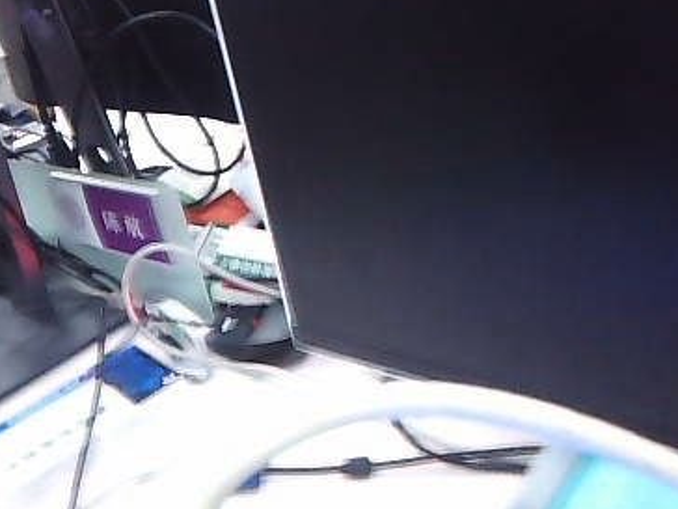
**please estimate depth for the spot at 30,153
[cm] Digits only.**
107.7

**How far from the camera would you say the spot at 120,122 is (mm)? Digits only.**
948

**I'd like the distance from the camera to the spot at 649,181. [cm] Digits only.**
32.4

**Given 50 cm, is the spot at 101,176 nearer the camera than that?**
No.

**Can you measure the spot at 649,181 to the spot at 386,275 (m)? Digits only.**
0.148

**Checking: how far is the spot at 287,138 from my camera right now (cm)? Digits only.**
42.8

